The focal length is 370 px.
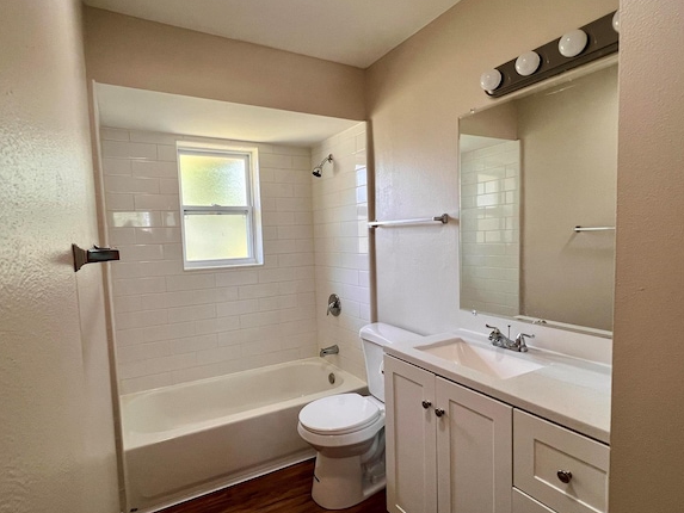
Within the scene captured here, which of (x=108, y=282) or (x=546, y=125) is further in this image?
(x=108, y=282)

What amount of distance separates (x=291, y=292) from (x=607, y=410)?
2370mm

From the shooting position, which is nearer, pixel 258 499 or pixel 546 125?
pixel 546 125

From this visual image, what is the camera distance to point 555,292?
156 centimetres

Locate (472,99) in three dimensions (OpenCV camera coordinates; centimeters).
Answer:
(62, -75, 182)

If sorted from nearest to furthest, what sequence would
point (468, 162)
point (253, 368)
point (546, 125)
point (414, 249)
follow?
1. point (546, 125)
2. point (468, 162)
3. point (414, 249)
4. point (253, 368)

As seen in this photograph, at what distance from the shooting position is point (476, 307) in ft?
6.09

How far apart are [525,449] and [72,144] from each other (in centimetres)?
158

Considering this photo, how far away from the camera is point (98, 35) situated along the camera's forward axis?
175 centimetres

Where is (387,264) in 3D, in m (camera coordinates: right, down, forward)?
(0.29, 0.05, 2.42)

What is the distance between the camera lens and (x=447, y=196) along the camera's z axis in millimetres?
1962

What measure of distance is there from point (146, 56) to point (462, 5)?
159 centimetres

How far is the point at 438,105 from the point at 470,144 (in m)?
0.32

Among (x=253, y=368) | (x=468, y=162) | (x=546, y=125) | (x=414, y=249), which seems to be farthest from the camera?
(x=253, y=368)

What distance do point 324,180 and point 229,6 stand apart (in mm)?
1406

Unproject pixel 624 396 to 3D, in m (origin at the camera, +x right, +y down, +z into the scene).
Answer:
(0.50, 0.25, 0.66)

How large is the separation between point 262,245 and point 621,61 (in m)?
2.58

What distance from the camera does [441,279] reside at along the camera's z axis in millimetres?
2028

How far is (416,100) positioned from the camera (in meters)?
2.13

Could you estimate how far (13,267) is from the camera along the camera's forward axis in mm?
386

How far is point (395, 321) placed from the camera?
7.76 feet

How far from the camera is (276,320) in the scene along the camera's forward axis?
3.05 m

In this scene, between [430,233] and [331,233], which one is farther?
[331,233]
